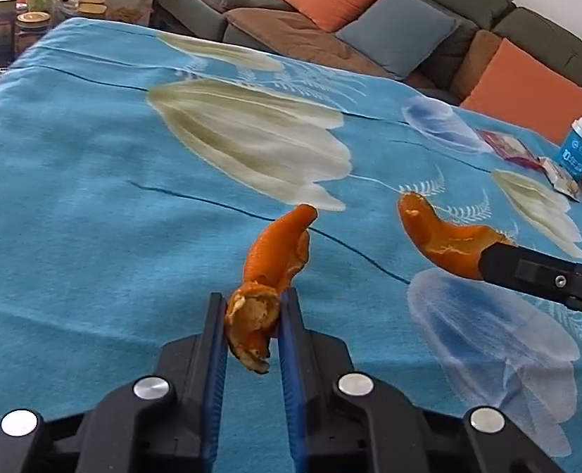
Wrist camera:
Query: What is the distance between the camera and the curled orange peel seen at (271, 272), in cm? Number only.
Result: 14.7
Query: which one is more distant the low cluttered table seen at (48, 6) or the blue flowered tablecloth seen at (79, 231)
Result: low cluttered table
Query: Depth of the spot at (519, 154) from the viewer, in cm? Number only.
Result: 45.6
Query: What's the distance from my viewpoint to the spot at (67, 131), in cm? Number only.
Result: 23.0
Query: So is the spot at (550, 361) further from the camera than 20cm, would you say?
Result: yes
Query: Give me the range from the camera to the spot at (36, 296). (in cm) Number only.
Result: 15.5
